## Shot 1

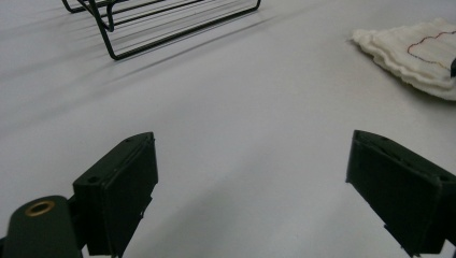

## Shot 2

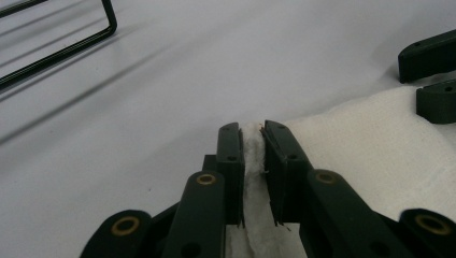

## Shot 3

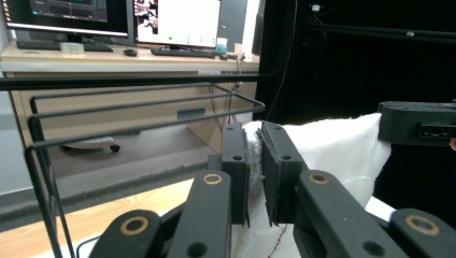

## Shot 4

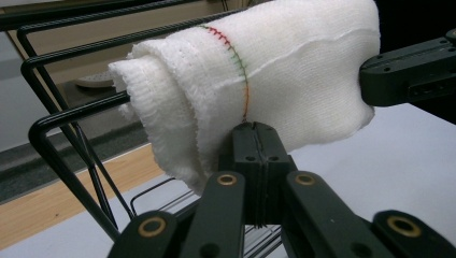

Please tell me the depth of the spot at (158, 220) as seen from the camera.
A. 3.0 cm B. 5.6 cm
B
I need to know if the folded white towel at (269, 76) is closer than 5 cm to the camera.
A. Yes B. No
B
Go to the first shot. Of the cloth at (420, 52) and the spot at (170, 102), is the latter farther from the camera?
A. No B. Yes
A
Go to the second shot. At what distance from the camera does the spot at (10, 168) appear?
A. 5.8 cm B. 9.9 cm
B
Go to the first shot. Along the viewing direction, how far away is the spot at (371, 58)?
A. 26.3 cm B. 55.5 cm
A
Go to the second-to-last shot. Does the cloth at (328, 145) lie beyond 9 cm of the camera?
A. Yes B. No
A
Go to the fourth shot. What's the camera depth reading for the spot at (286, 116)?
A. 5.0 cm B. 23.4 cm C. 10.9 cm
C
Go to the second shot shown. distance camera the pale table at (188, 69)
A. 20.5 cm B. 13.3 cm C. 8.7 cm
B
